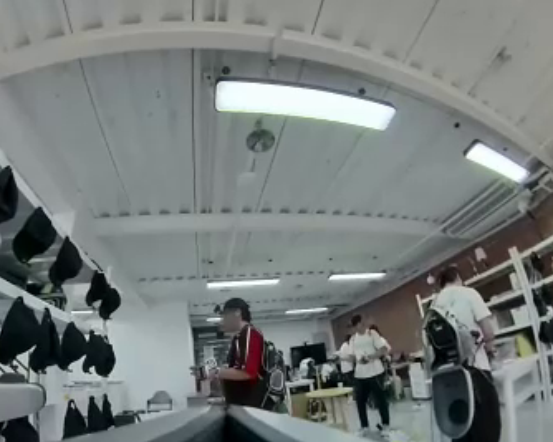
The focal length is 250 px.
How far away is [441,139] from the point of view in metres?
2.50

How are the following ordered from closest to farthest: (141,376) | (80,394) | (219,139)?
1. (80,394)
2. (219,139)
3. (141,376)

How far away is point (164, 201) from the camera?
2580mm

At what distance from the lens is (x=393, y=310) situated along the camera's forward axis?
496.2 centimetres

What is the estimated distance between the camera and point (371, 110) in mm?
1681

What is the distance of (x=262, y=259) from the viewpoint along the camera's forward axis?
419.4 centimetres

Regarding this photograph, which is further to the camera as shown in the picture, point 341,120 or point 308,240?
point 308,240

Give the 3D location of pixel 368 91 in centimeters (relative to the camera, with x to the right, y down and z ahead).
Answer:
(73.5, -102.9, 197.1)

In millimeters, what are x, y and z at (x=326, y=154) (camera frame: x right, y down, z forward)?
(489, -642, 2504)

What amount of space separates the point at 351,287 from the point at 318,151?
143.26 inches

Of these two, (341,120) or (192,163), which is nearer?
(341,120)

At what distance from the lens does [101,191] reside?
220.0 centimetres

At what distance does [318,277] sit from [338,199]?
7.036 ft

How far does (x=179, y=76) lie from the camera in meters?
1.58

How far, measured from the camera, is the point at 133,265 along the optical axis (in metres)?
3.58

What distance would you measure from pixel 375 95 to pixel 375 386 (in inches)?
123.44

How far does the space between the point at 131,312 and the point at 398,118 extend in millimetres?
5126

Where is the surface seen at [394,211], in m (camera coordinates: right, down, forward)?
(1.679, -0.184, 3.579)

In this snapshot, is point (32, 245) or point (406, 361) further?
point (406, 361)

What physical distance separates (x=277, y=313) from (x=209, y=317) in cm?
143.2

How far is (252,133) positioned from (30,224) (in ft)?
4.49

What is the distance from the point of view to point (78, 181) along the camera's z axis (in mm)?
2001

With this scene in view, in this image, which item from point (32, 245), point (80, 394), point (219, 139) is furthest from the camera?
point (219, 139)
